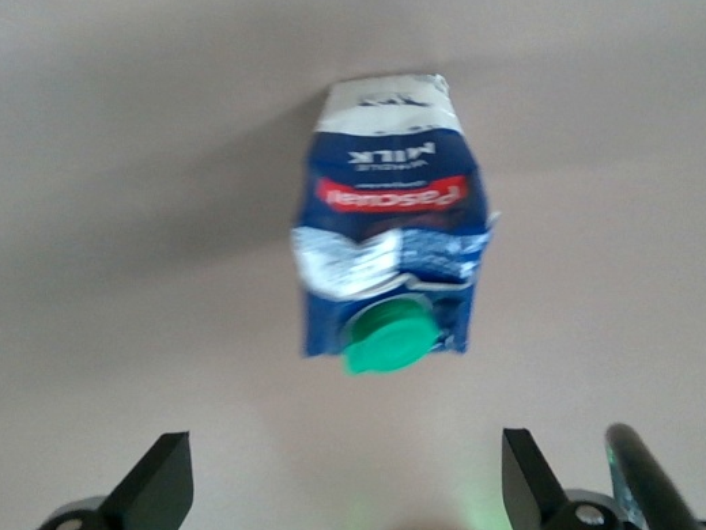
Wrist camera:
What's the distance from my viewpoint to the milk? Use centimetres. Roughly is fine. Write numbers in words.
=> twenty centimetres
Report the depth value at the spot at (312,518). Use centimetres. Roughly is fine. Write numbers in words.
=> fifty-eight centimetres
